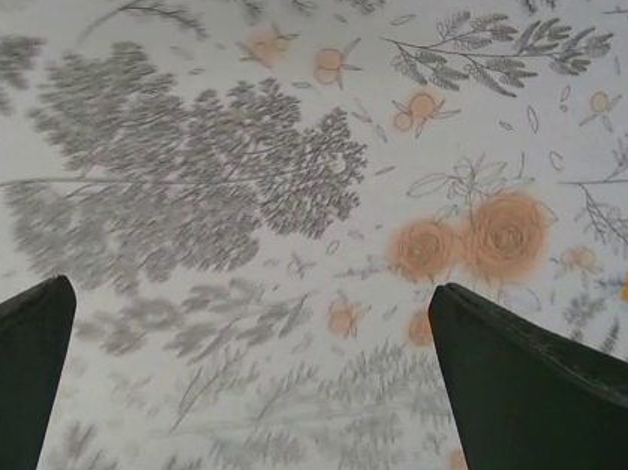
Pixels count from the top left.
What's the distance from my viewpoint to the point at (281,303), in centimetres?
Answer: 27.5 cm
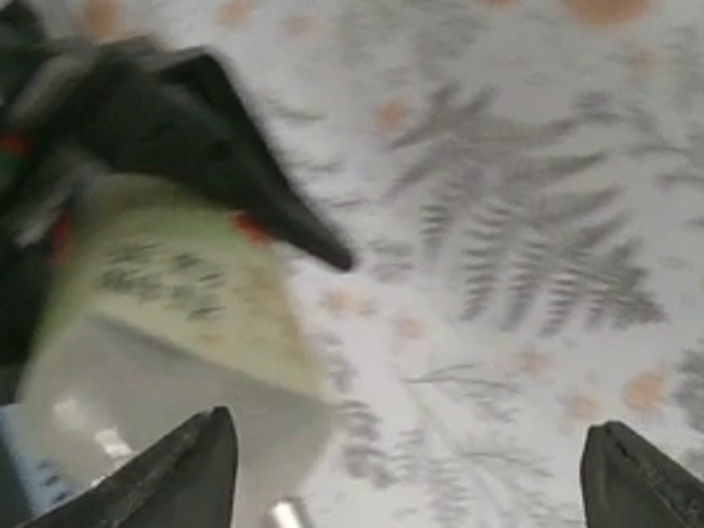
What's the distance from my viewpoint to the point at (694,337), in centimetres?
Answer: 42.7 cm
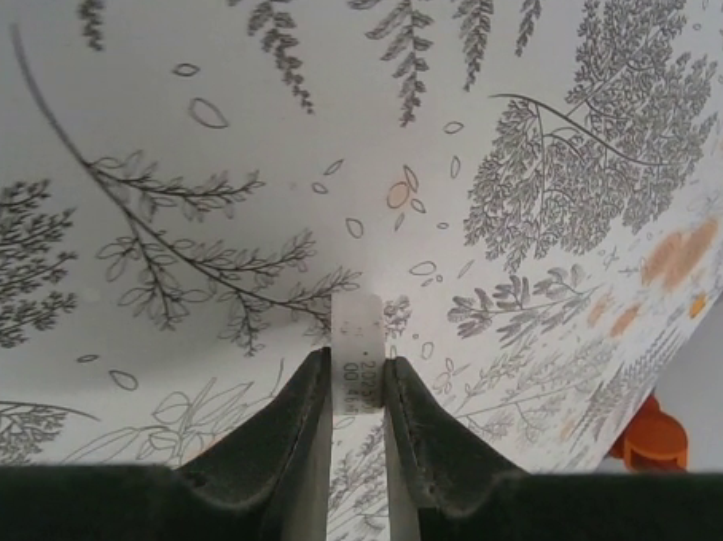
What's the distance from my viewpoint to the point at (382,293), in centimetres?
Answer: 17.6 cm
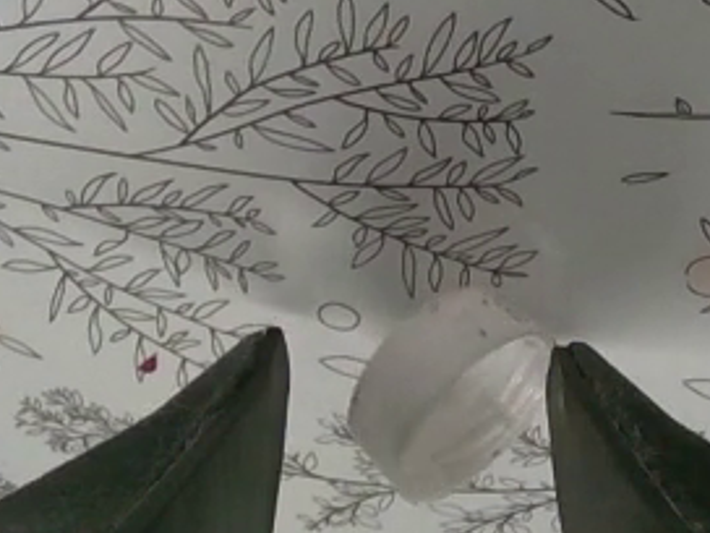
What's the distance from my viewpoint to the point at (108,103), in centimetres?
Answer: 13.9 cm
